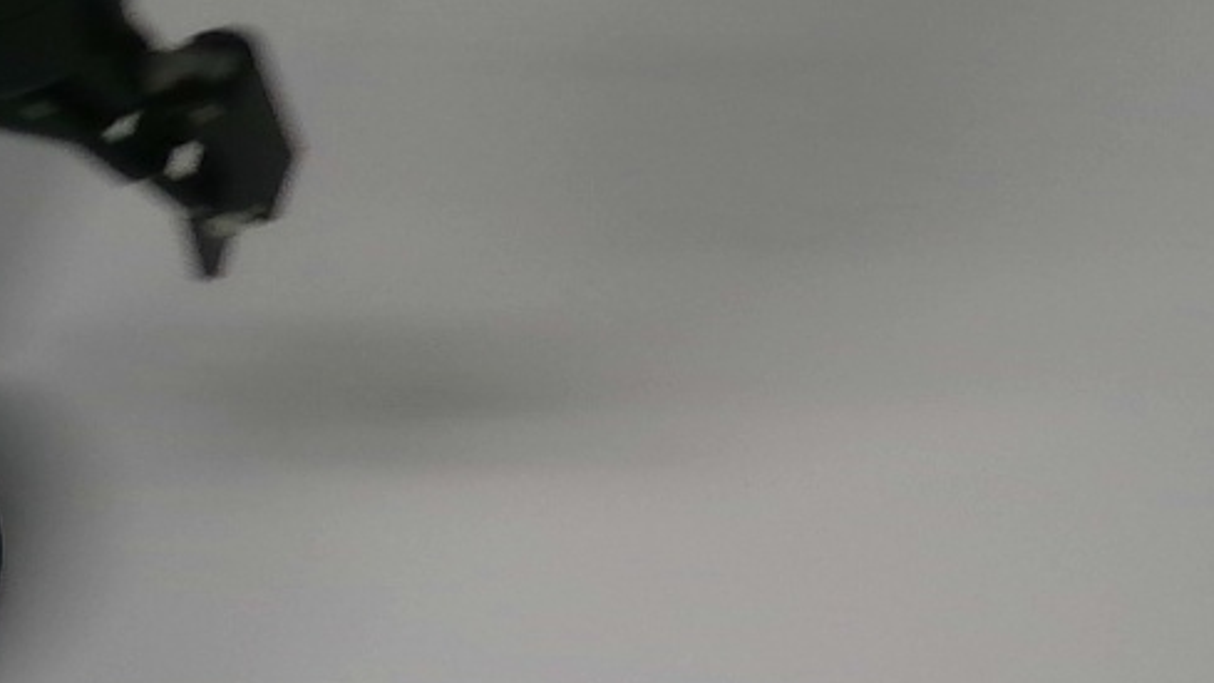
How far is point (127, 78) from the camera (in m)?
0.63
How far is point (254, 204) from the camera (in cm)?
67.3
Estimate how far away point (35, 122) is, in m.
0.64
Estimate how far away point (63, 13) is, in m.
0.59
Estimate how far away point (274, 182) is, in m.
0.68
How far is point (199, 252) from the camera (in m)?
0.71
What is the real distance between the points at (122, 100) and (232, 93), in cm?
3.3
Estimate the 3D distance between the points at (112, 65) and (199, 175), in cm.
5.7
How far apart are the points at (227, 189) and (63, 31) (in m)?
0.09
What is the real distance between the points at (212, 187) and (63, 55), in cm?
8.2
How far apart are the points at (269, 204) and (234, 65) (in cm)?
5.2
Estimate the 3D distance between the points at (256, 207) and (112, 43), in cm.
7.1
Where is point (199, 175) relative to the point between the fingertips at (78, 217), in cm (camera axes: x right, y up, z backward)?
5.3, 0.5, 4.5
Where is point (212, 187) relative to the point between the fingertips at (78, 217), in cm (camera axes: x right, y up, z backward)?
5.7, 0.1, 4.6
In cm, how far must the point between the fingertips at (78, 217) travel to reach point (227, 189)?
7.5
